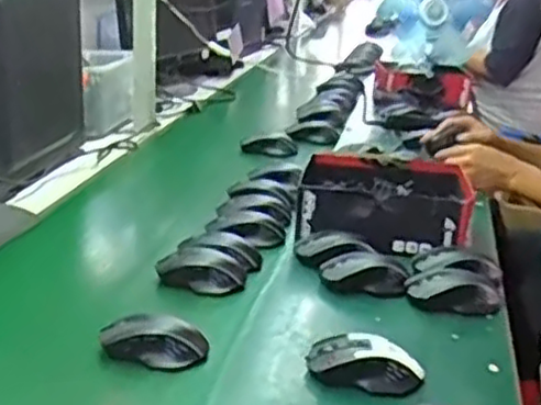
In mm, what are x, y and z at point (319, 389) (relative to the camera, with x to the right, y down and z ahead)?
(49, 188, 790)

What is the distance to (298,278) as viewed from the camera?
1.040 meters

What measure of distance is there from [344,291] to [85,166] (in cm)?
64.9

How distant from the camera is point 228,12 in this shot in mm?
2414

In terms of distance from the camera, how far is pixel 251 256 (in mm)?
1076

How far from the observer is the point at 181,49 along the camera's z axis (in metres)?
2.242

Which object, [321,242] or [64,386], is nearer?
[64,386]

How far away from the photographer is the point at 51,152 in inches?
55.00

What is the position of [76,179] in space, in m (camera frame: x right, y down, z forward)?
(-0.349, -0.042, 1.375)

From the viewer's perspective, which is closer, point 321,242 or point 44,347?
point 44,347

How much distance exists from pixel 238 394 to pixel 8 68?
0.693 metres

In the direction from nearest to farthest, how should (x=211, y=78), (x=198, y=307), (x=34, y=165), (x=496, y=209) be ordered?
(x=198, y=307) → (x=34, y=165) → (x=496, y=209) → (x=211, y=78)

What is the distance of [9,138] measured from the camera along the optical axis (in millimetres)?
1237

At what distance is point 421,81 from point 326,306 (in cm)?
133.6

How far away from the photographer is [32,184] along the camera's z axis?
1.350m

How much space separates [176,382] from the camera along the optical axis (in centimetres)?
81.5

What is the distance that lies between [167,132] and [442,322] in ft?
3.332

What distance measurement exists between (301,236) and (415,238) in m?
0.160

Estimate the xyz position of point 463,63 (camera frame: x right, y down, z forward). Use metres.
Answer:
(0.660, -0.480, 2.722)

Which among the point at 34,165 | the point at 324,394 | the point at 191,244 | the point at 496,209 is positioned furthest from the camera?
the point at 496,209

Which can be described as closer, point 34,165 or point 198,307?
point 198,307

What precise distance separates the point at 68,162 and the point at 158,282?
1.757ft

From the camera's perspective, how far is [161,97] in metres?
1.926
